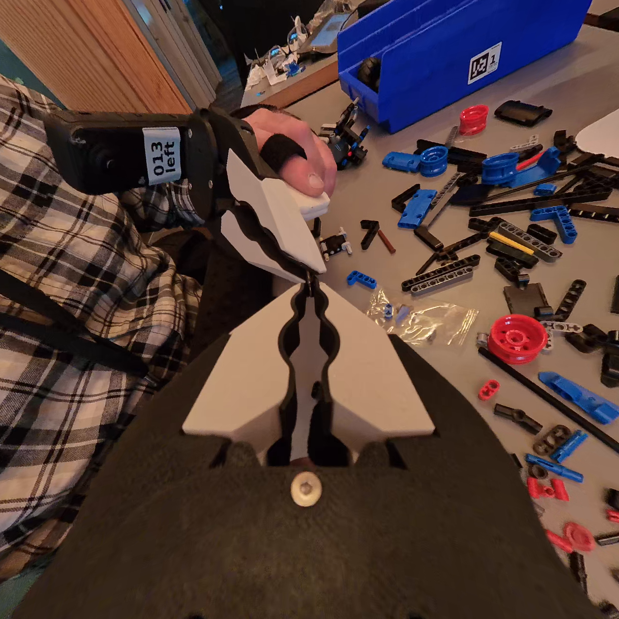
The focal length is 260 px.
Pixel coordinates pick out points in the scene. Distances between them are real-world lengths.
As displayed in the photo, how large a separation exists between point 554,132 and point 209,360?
422 mm

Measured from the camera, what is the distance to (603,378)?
164mm

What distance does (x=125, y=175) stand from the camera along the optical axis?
7.16 inches

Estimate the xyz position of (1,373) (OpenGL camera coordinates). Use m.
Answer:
(-0.217, -0.045, -0.183)

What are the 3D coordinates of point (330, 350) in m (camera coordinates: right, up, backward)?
(0.008, -0.016, -0.102)

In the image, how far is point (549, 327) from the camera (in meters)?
0.187

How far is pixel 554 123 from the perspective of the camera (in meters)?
0.294

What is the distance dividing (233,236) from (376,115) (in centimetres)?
33.6

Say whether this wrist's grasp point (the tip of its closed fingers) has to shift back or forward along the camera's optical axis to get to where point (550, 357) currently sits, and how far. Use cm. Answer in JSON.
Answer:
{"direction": "forward", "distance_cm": 2.9}

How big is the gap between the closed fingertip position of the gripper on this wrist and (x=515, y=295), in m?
0.174

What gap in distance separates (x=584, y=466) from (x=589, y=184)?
23.9 centimetres

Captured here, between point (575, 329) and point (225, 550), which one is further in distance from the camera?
point (575, 329)

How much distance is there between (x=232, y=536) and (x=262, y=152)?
199mm

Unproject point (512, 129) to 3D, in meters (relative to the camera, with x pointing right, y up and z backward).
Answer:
(0.246, 0.219, -0.315)

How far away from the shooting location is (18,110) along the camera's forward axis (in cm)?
25.5

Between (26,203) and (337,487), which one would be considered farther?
(26,203)

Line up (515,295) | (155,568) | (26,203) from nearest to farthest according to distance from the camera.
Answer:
1. (155,568)
2. (515,295)
3. (26,203)

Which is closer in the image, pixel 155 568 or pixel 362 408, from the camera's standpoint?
pixel 155 568

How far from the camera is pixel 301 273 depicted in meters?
0.159

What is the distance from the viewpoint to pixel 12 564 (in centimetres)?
20.9

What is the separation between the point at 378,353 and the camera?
0.282 feet

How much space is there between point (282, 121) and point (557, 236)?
9.78 inches

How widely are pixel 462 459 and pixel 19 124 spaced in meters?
0.425

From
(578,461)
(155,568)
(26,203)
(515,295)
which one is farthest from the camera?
(26,203)

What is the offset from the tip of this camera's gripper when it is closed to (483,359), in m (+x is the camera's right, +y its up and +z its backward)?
(0.131, -0.053, -0.044)

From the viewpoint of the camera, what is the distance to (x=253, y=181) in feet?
0.522

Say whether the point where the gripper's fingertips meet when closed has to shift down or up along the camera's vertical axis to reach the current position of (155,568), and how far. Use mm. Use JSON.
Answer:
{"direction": "down", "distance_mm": 55}
